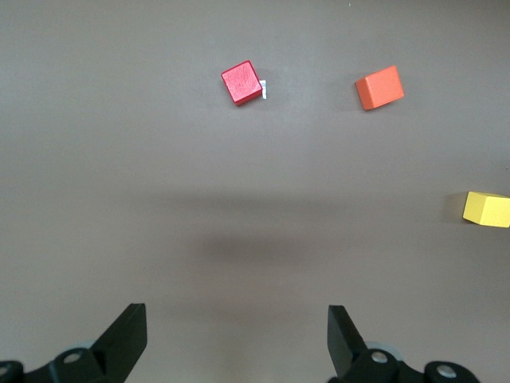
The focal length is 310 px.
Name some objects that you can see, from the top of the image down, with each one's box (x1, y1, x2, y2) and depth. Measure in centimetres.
1. red block: [222, 61, 262, 105]; 46.7 cm
2. orange block: [355, 65, 404, 110]; 46.6 cm
3. yellow block: [463, 192, 510, 227]; 50.5 cm

